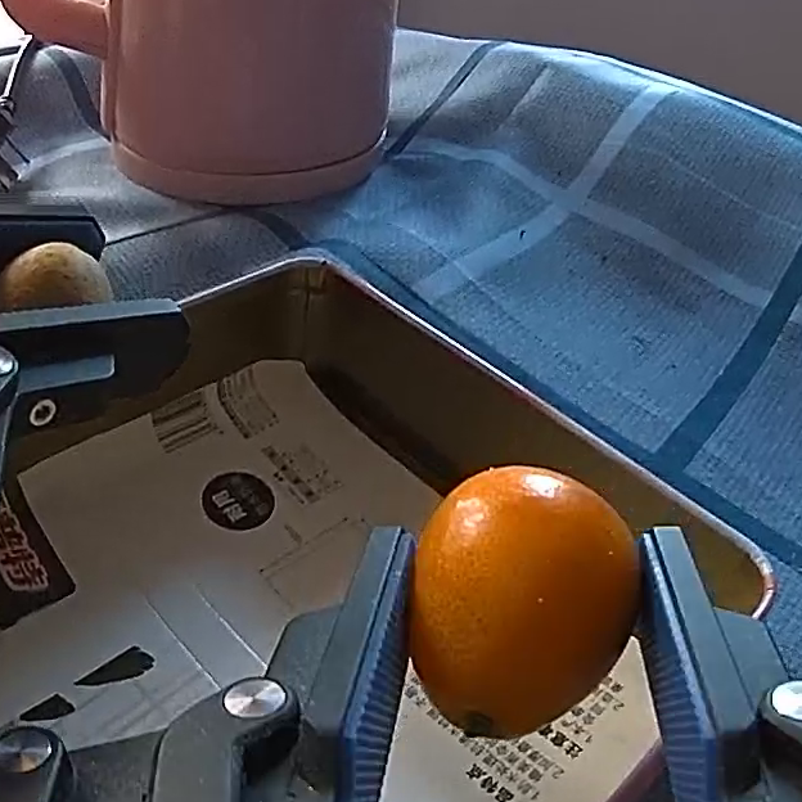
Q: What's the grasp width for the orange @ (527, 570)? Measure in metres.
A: 0.031 metres
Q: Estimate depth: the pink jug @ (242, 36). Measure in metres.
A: 0.290 metres
